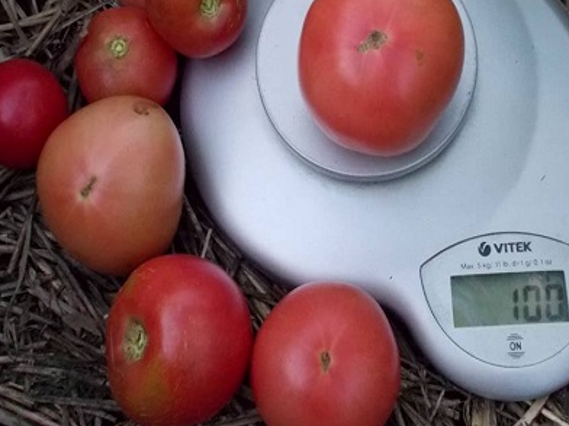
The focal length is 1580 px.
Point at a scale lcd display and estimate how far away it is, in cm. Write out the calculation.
Location: (510, 299)
Endpoints: (452, 300), (568, 296)
Size in the image = √((568 − 452)² + (300 − 296)²) = 116 px
True size ≈ 4.3 cm
Distance from the camera = focal length × true size ÷ size in the image = 1580 × 4.3 ÷ 116 = 58.6 cm
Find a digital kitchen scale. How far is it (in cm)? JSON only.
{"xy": [446, 200], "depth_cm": 59.2}
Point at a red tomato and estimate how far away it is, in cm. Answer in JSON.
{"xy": [381, 55], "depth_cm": 54.1}
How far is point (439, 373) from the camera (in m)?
0.593
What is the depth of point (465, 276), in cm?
58.9
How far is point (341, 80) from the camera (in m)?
0.548
